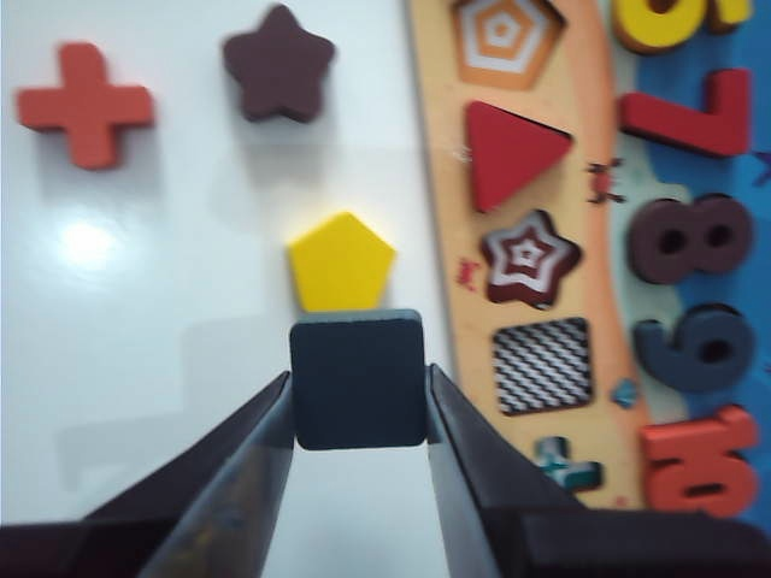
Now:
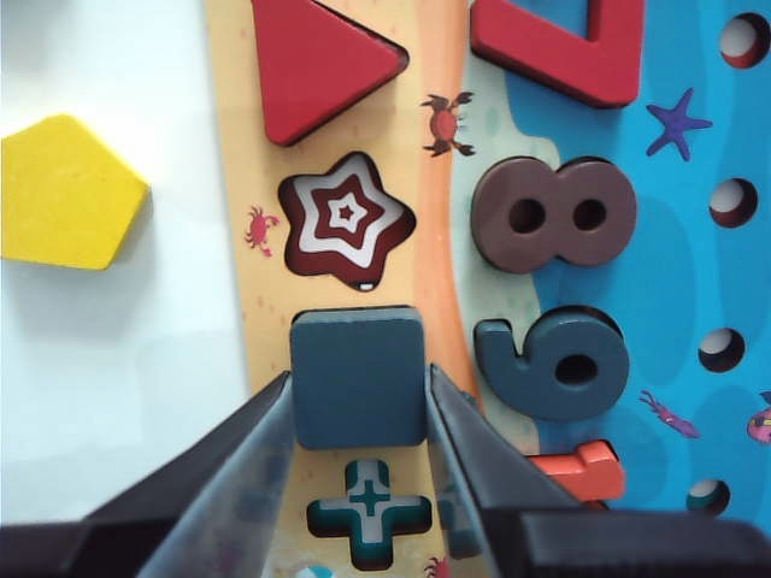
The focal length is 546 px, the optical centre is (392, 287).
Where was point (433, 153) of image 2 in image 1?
[593, 204]
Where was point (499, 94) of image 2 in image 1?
[643, 157]
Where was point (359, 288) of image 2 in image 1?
[539, 307]
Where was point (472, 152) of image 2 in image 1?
[624, 200]
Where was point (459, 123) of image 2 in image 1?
[613, 180]
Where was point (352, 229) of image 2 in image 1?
[531, 265]
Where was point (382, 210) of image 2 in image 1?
[554, 248]
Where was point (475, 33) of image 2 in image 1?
[624, 118]
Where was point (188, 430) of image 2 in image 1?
hidden
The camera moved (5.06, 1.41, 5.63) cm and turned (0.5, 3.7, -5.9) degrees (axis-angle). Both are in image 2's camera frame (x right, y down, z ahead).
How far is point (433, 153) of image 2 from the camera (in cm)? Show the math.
Match in image 1: (593, 204)
Lens distortion: small
Corrected for the turn = (593, 204) rotated by (-0.5, -3.7, 5.9) degrees = (561, 229)
Parallax in x = 561 - 433 = 128 px
Pixels from centre = 561 - 392 = 169 px
Depth = (focal length * move right - pixels from centre * move ahead) / parallax = (546 * 5.06 - 169 * 5.63) / 128 = (2762.76 - 951.47) / 128 = 1811.29 / 128 = 14.2 cm
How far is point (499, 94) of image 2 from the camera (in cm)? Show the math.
Match in image 1: (643, 157)
Lens distortion: small
Corrected for the turn = (643, 157) rotated by (-0.5, -3.7, 5.9) degrees = (612, 189)
Parallax in x = 612 - 499 = 113 px
Pixels from centre = 612 - 392 = 220 px
Depth = (focal length * move right - pixels from centre * move ahead) / parallax = (546 * 5.06 - 220 * 5.63) / 113 = (2762.76 - 1238.6) / 113 = 1524.16 / 113 = 13.5 cm
